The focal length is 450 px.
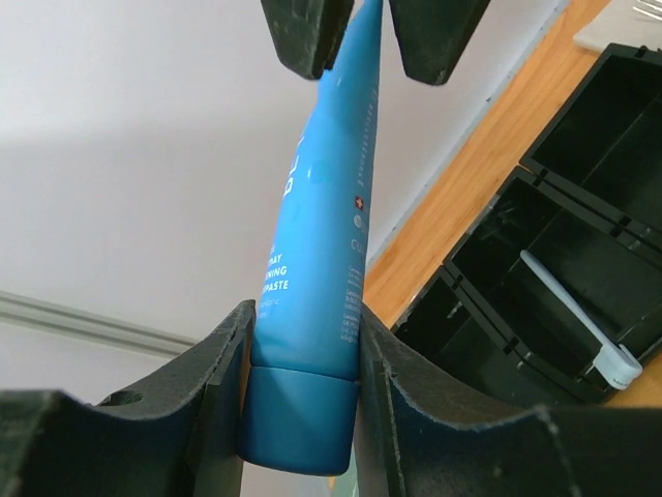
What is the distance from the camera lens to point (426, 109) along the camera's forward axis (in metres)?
0.618

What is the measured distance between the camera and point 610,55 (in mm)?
388

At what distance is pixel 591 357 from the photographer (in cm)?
39.3

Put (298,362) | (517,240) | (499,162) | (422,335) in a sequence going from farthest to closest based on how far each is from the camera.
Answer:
(499,162), (422,335), (517,240), (298,362)

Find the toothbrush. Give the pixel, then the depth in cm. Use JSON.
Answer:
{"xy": [620, 366], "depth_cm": 32.3}

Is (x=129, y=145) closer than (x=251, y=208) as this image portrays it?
Yes

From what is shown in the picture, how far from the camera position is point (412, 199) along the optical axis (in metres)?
0.693

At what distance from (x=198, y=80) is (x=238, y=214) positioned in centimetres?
19.1

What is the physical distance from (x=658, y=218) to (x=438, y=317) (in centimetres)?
22.0

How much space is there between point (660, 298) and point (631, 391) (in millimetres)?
85

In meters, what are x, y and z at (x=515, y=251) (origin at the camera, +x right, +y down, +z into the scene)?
(0.194, 0.003, 0.481)

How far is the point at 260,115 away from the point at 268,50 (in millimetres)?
78

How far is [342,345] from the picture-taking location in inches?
4.26

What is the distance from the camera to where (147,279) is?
66.0cm

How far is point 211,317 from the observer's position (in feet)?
2.399

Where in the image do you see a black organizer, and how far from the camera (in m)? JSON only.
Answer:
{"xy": [630, 226], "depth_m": 0.327}

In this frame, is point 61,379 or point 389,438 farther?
point 61,379

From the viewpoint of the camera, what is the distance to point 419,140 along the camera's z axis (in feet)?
2.109

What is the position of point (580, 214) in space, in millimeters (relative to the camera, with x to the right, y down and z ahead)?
(197, -27, 364)
